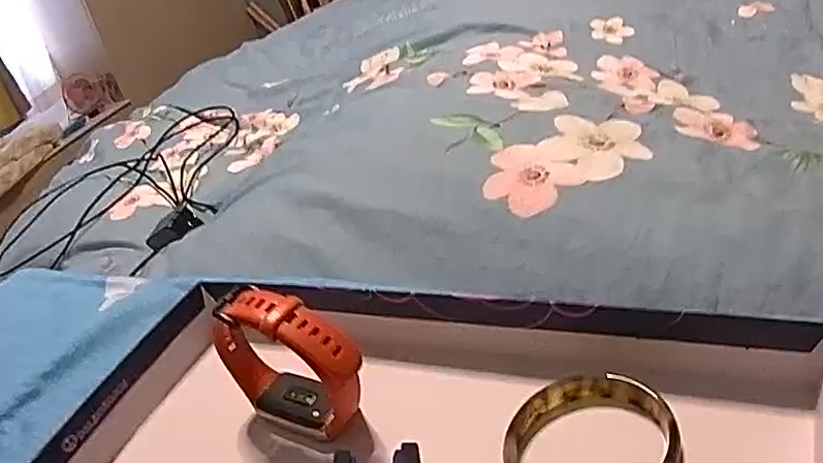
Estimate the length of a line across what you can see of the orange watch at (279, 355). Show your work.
Physical size ≈ 6.8 cm
Edges: (217, 305), (354, 415)
Size in the image = sqrt((354 - 217)^2 + (415 - 305)^2) = 176 px
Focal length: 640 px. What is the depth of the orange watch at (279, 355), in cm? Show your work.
Depth = focal length * physical size / size in the image = 640 * 6.8 / 176 = 24.7 cm
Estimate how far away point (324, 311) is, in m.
0.296
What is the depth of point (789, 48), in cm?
64.6
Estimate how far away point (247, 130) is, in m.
0.969
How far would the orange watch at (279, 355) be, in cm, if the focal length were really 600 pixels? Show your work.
Depth = focal length * physical size / size in the image = 600 * 6.8 / 176 = 23.2 cm
